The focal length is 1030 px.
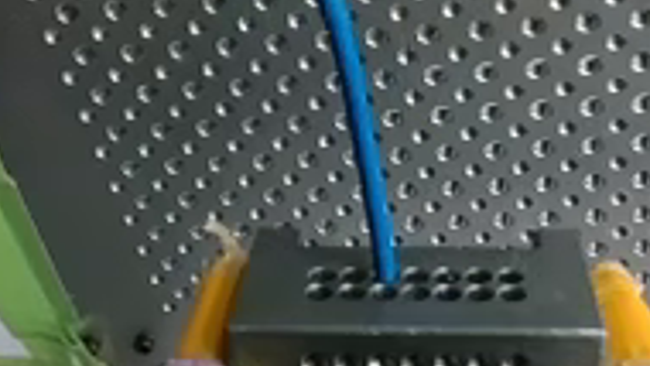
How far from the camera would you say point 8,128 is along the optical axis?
457 millimetres

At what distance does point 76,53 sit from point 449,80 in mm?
151

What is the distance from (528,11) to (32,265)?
27.8 cm

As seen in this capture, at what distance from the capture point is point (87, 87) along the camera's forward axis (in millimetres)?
435

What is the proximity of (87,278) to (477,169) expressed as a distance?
20.5 centimetres

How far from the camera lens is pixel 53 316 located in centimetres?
54.2

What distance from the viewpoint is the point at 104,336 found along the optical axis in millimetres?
547

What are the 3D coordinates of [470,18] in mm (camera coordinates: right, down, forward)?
(55, -62, 383)

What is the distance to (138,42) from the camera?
16.32 inches

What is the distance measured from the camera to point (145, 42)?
41.4 centimetres

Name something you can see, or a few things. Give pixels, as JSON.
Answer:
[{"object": "grey perforated connector block", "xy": [419, 309]}, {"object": "blue cable", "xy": [336, 11]}]

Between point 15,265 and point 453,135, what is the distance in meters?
0.233

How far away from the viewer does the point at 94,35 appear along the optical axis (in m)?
0.416

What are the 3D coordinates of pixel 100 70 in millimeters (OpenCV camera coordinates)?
(-91, -46, 427)

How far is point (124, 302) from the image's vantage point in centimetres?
52.6
